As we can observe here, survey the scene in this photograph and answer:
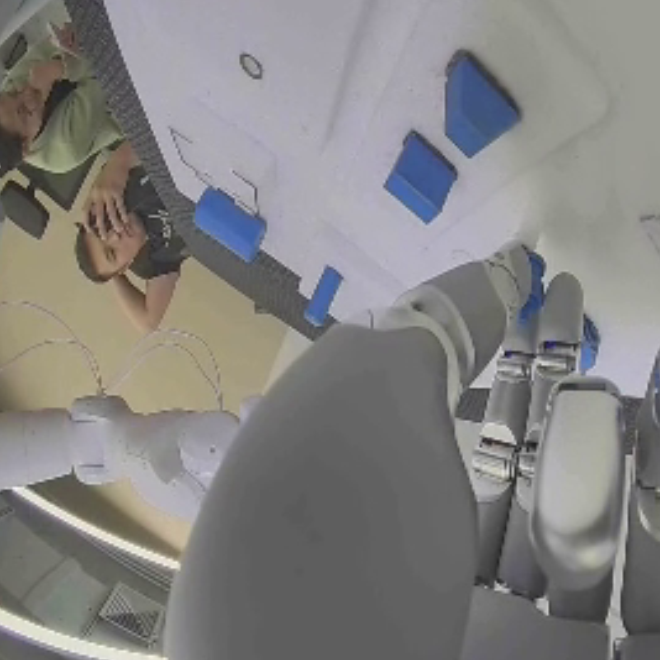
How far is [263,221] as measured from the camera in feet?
0.982

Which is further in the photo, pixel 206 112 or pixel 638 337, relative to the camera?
pixel 206 112

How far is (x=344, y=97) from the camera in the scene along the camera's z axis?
0.128 meters

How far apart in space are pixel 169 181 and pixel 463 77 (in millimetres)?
394

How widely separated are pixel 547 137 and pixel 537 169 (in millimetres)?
19

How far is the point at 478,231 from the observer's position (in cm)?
14.5

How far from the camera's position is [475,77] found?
0.079 m

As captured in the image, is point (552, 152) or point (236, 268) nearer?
point (552, 152)

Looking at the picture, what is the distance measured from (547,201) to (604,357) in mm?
101

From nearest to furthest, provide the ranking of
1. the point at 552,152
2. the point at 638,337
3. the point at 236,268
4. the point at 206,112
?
the point at 552,152
the point at 638,337
the point at 206,112
the point at 236,268

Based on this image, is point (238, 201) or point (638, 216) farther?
point (238, 201)

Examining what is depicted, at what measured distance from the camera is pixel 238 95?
165 mm

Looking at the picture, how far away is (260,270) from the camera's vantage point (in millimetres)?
480

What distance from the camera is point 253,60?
13.6cm

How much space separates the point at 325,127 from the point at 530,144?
0.289ft

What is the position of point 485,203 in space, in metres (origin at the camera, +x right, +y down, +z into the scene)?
(0.063, -0.045, 0.128)

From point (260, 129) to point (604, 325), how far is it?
20.2 cm

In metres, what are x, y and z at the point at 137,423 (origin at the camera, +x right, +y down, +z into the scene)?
(-0.279, 0.094, 0.448)

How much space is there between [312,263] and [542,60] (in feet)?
0.738

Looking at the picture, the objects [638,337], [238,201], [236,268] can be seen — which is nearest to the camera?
[638,337]

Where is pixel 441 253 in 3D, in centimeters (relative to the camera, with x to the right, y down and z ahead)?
(6.0, -3.5, 17.8)

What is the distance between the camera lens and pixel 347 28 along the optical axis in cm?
9.8

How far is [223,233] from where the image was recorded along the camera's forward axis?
0.295 metres
